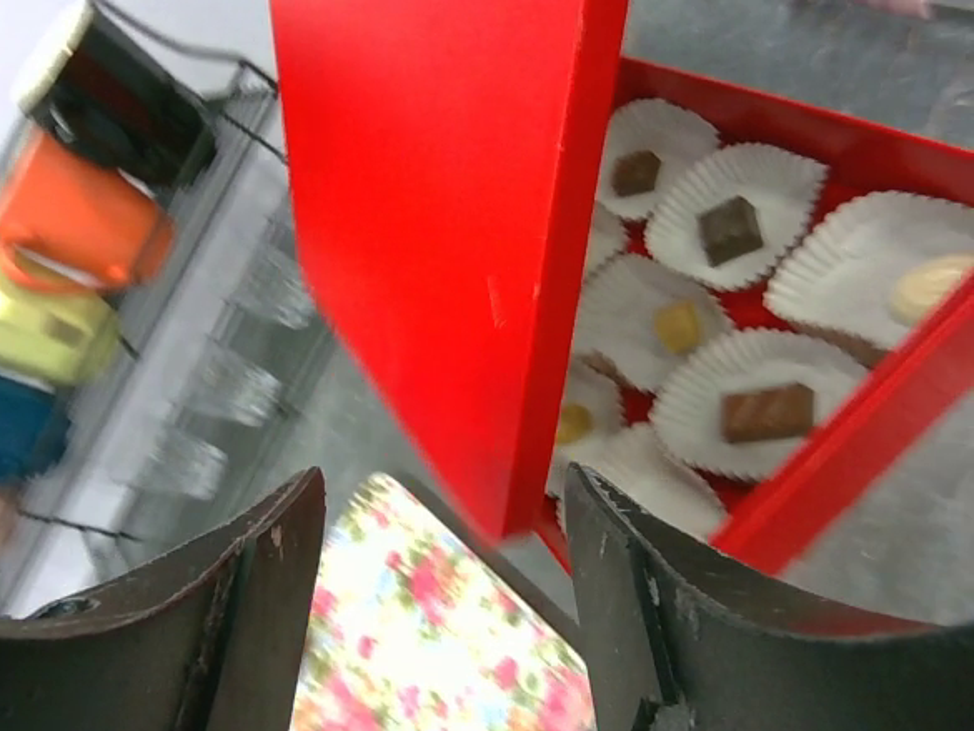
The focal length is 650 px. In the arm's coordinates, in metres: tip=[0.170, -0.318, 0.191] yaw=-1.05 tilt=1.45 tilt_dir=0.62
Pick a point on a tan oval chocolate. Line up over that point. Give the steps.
Tan oval chocolate: at (931, 282)
Where the gripper would land: (707, 611)
Error right in the picture ≈ 0.112 m
Error up in the picture ≈ 0.101 m
Picture right, in the arm's axes = (cos(yaw), sin(yaw)) = (cos(-1.05), sin(-1.05)) = (0.498, -0.867)
Picture up, in the arm's axes = (-sin(yaw), cos(yaw)) = (0.867, 0.498)
Move = error right * picture right + error up * picture up = 0.112 * (0.498, -0.867) + 0.101 * (0.867, 0.498) = (0.143, -0.047) m
Target = tip + move = (0.170, -0.318) + (0.143, -0.047) = (0.313, -0.365) m
Distance to move = sqrt(0.143^2 + (-0.047)^2) = 0.151 m
Lined up to begin with (within 0.02 m)? 0.151 >= 0.02, so no
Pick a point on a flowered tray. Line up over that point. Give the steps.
Flowered tray: at (438, 690)
Where the gripper would land: (707, 611)
Error right in the picture ≈ -0.152 m
Error up in the picture ≈ -0.016 m
Picture right, in the arm's axes = (cos(yaw), sin(yaw)) = (cos(-1.05), sin(-1.05)) = (0.498, -0.867)
Picture up, in the arm's axes = (-sin(yaw), cos(yaw)) = (0.867, 0.498)
Move = error right * picture right + error up * picture up = -0.152 * (0.498, -0.867) + (-0.016) * (0.867, 0.498) = (-0.090, 0.124) m
Target = tip + move = (0.170, -0.318) + (-0.090, 0.124) = (0.080, -0.194) m
Distance to move = sqrt((-0.090)^2 + 0.124^2) = 0.153 m
Lined up to begin with (within 0.02 m)? 0.153 >= 0.02, so no
